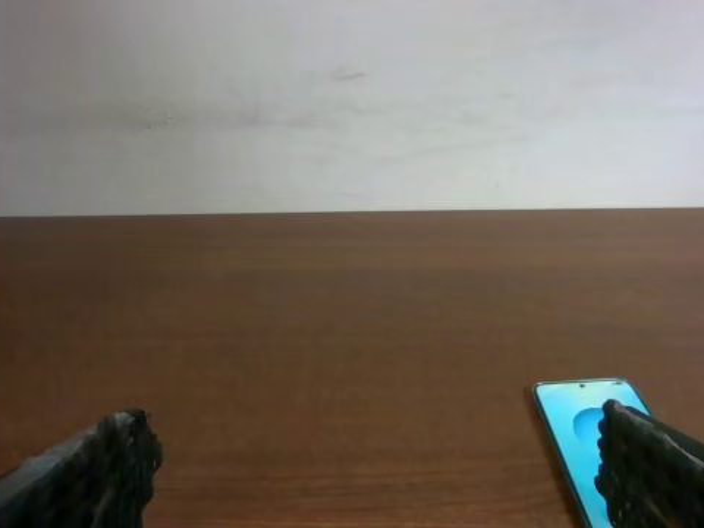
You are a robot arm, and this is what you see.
Which is further off, the pale wall at column 382, row 101 or the point at column 382, row 376? Reply in plain English.
Checking the pale wall at column 382, row 101 against the point at column 382, row 376, the farther from the camera turns out to be the pale wall at column 382, row 101.
How far back from the lens is the point at column 371, row 236 in centimetres? Reply in plain English.
Relative to the camera, the point at column 371, row 236 sits at a depth of 55.5 centimeters.
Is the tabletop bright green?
No, it's brown.
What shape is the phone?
Rectangular with rounded corners.
Estimate the distance that separates the pale wall at column 382, row 101 and the point at column 382, row 376. [centimetres] Reply in plain English.
The distance separating the pale wall at column 382, row 101 and the point at column 382, row 376 is roughly 33.7 centimeters.
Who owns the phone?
Can't tell from the photo.
